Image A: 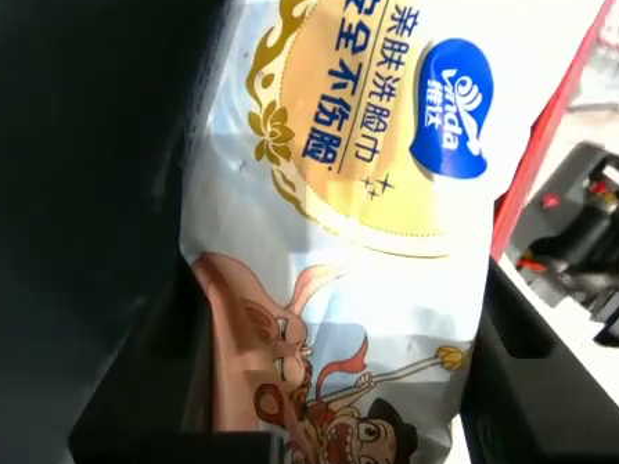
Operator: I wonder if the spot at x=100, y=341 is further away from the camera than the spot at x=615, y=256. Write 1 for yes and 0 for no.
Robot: 0
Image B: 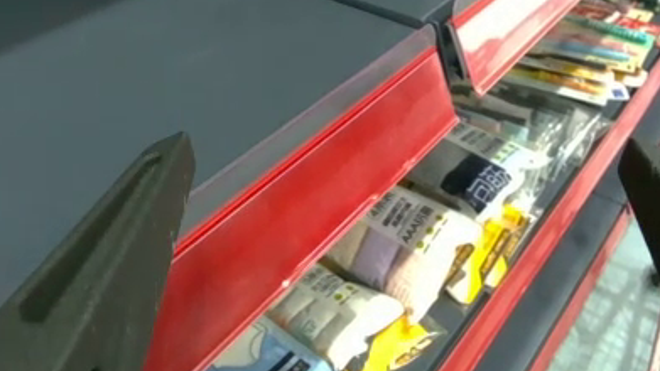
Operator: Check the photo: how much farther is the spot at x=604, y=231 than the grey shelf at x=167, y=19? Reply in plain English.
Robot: Around 89.2 cm deeper.
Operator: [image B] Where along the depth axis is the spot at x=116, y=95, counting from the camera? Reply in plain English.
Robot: I'd say 23.3 cm.
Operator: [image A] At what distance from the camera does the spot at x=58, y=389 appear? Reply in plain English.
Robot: The depth is 23.0 cm.
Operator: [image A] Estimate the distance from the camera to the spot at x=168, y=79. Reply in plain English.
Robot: I'd say 22.4 cm.
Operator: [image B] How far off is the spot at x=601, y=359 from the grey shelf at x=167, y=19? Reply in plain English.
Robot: Roughly 112.4 cm in a straight line.
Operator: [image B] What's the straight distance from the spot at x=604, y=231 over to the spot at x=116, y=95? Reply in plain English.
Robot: They're about 117.0 cm apart.
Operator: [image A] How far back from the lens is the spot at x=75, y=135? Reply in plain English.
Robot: 22.4 cm, roughly.
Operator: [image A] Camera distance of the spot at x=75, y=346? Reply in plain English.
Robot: 23.1 cm from the camera.
